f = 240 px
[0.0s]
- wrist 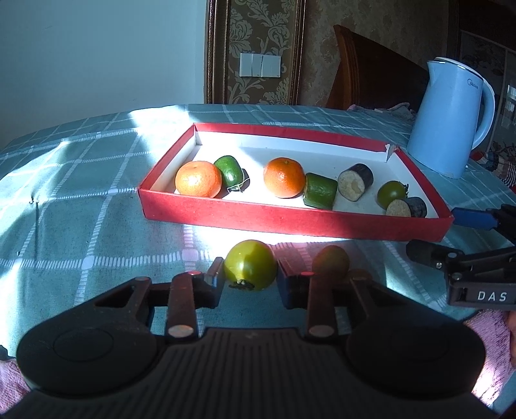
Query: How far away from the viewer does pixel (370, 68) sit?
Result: Close to 990 millimetres.
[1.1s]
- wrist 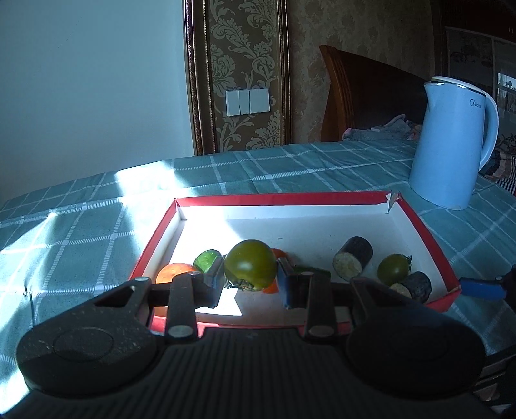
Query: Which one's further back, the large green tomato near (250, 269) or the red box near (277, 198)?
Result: The red box is farther.
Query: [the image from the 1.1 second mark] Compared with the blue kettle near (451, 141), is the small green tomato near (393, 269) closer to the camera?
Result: Yep.
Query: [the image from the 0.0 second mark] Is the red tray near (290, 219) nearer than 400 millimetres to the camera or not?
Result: Yep.
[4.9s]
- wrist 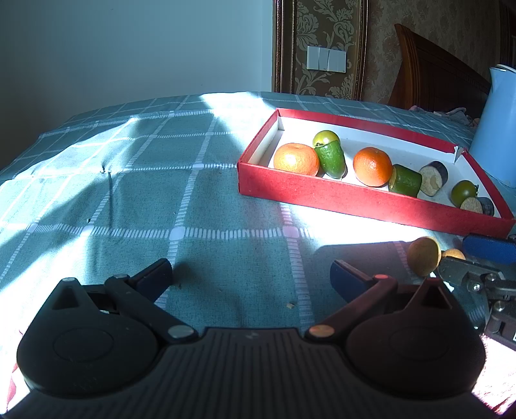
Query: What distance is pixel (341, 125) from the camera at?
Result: About 329 millimetres.
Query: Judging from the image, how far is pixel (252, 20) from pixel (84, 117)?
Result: My estimate is 616 millimetres.
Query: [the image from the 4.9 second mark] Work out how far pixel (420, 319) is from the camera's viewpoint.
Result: Approximately 55 millimetres.
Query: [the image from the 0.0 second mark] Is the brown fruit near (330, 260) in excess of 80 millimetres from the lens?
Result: Yep.
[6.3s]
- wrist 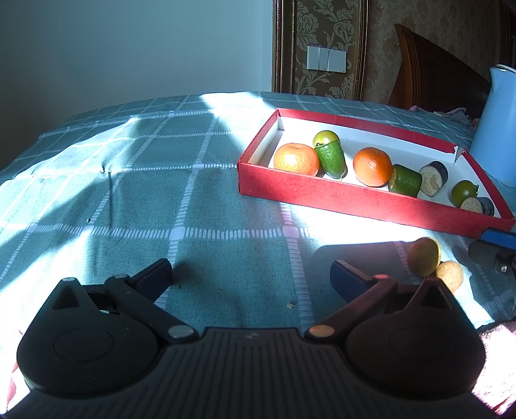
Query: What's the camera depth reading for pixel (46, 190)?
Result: Somewhere near 233 millimetres.
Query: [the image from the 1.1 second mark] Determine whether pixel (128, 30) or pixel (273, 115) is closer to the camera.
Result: The nearer one is pixel (128, 30).
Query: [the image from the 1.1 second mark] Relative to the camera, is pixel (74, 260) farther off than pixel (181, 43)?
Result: Nope.
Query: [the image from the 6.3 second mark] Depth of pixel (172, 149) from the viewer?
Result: Maybe 306 millimetres.
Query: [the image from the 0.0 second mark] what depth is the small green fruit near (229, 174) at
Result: The depth is 244 millimetres.
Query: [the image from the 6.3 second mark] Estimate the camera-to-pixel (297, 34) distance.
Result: It's 660 millimetres away.
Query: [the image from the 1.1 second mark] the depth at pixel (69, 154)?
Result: 616 millimetres, roughly.
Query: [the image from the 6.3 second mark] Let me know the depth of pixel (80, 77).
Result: Its depth is about 590 millimetres.
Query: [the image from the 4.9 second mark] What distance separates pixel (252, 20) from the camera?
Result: I'd say 644 millimetres.
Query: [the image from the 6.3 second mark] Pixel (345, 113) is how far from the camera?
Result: It's 459 millimetres away.
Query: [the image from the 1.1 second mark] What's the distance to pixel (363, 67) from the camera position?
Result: It's about 1024 millimetres away.
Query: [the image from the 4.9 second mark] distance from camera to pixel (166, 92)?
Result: Roughly 737 millimetres.
